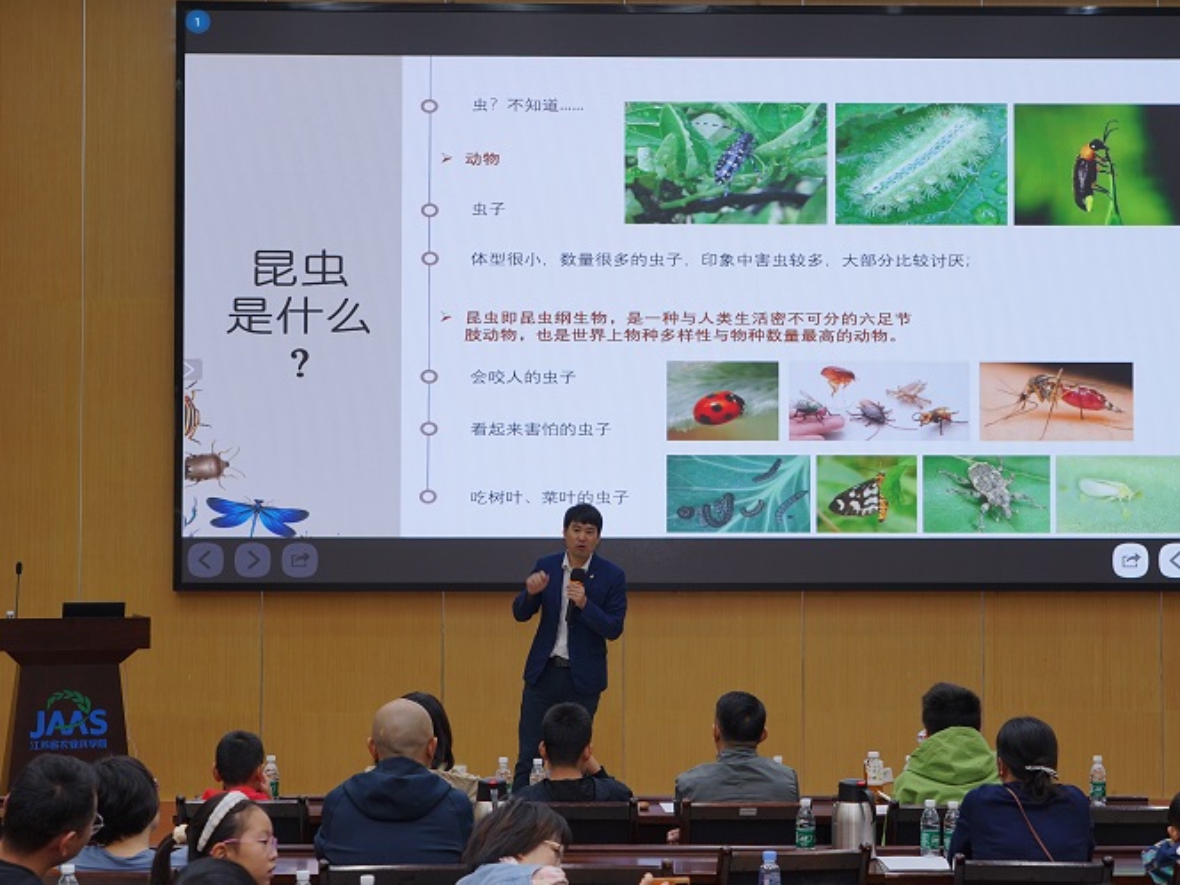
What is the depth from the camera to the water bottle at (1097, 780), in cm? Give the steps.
Opposite edges: (1098, 754), (1098, 805)
Actual span parallel to the image plane ≈ 19.3 cm
Span in pixels = 805 - 754 = 51 px
Focal length ≈ 2210 px
Depth = focal length * actual span / span in pixels = 2210 * 19.3 / 51 = 836.3 cm
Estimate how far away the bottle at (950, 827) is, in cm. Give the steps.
Opposite edges: (957, 800), (945, 853)
Actual span parallel to the image plane ≈ 17.1 cm
Span in pixels = sqrt((957 - 945)^2 + (853 - 800)^2) = 54 px
Depth = focal length * actual span / span in pixels = 2210 * 17.1 / 54 = 699.8 cm
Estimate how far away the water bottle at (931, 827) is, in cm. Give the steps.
Opposite edges: (931, 799), (931, 854)
Actual span parallel to the image plane ≈ 18.0 cm
Span in pixels = 854 - 799 = 55 px
Depth = focal length * actual span / span in pixels = 2210 * 18.0 / 55 = 723.3 cm
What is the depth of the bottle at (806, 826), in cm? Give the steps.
Opposite edges: (805, 797), (805, 848)
Actual span parallel to the image plane ≈ 16.8 cm
Span in pixels = 848 - 797 = 51 px
Depth = focal length * actual span / span in pixels = 2210 * 16.8 / 51 = 728.0 cm
